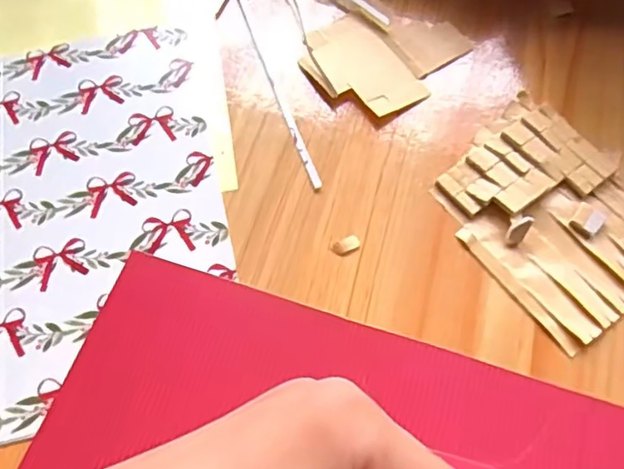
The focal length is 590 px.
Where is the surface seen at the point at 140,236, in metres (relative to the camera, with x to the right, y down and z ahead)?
(-0.067, 0.001, 0.229)

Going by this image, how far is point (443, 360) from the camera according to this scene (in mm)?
206

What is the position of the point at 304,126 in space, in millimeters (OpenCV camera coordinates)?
(-3, -46, 251)

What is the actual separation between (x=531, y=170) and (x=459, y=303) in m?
0.062

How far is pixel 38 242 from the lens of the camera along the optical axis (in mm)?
228

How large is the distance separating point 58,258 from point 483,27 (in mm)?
214

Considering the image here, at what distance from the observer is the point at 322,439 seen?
0.406 feet

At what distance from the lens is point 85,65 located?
266mm

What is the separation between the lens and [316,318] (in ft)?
0.698

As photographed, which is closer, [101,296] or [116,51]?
[101,296]

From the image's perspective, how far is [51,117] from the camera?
0.254m

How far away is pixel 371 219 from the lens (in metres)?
0.232

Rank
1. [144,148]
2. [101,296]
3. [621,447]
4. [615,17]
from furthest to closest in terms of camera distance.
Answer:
1. [615,17]
2. [144,148]
3. [101,296]
4. [621,447]

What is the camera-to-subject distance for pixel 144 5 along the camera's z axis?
0.283 m

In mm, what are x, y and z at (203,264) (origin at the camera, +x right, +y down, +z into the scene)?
(-41, 11, 223)

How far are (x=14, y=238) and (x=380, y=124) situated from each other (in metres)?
0.155

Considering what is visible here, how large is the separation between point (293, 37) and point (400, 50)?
0.050 meters

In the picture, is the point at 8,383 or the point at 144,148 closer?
the point at 8,383

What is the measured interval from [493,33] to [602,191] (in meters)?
0.092

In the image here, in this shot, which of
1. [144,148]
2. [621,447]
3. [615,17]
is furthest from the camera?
[615,17]

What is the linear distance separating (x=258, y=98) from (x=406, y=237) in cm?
9.0

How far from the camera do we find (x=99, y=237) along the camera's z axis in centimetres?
23.0
